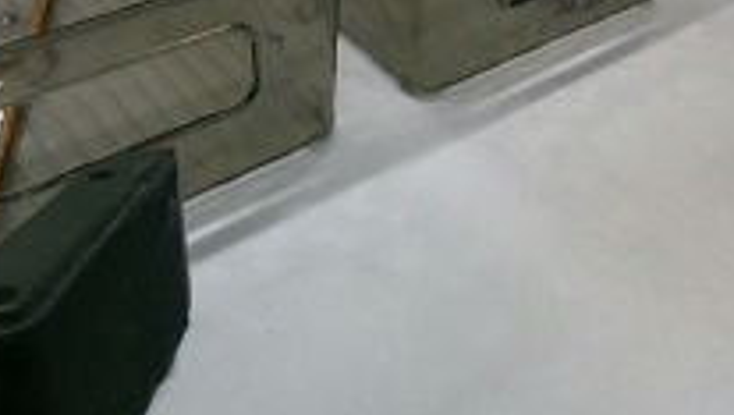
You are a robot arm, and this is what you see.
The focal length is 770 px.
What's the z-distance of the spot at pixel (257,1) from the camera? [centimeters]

21.6cm

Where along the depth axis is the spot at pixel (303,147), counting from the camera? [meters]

0.270m

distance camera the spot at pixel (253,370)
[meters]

0.214m

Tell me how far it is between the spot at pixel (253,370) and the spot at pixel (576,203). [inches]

4.8in

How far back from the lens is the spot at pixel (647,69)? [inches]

12.5in

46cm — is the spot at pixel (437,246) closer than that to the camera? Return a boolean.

True

